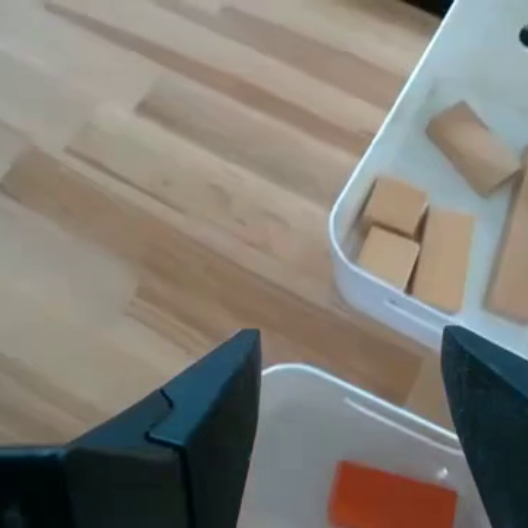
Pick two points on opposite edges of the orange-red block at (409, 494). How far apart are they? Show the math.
True span ≈ 6.6 cm
Edges: (329, 494), (456, 494)
Apparent span = 456 − 329 = 127 px
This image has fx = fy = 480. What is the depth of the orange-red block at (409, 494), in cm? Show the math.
Distance from the camera = focal length × true span / apparent span = 480 × 6.6 / 127 = 24.9 cm
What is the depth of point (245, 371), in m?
0.086
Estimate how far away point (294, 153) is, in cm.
32.3
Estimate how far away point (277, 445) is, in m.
0.261
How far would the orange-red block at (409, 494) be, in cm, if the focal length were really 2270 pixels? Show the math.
Distance from the camera = focal length × true span / apparent span = 2270 × 6.6 / 127 = 118.0 cm
